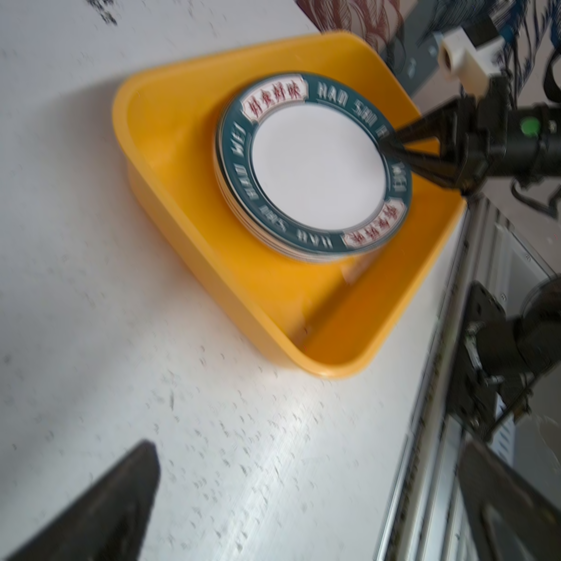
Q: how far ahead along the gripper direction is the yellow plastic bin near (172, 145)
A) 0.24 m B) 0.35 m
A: A
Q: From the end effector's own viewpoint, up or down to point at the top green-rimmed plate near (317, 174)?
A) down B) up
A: B
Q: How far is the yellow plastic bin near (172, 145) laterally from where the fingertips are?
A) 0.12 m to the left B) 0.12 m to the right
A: A
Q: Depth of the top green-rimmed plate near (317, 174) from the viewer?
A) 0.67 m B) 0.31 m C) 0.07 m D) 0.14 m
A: B
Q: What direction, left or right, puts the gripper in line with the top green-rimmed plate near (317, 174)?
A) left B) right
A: B
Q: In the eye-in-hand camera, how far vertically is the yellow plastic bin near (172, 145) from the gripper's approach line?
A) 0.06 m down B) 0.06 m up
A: B
